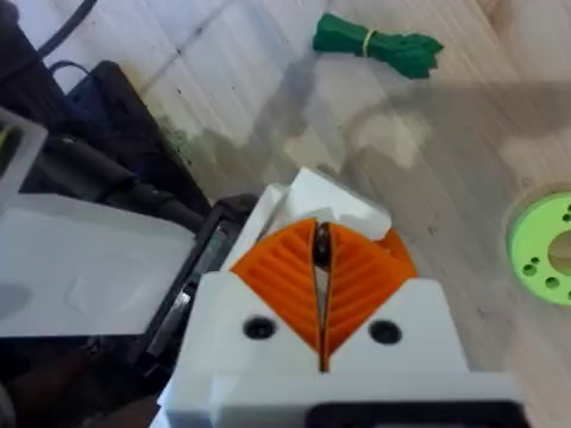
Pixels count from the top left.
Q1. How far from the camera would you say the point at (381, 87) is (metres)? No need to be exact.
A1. Around 0.35 m.

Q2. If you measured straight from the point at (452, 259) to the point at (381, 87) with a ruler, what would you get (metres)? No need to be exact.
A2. I'd say 0.16 m.

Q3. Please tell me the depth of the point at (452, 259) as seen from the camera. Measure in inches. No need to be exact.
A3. It's about 15 in away.

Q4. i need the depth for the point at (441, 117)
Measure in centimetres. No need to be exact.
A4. 34 cm or so.

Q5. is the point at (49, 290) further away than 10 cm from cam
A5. Yep.

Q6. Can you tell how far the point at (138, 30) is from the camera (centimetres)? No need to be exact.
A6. Around 40 cm.

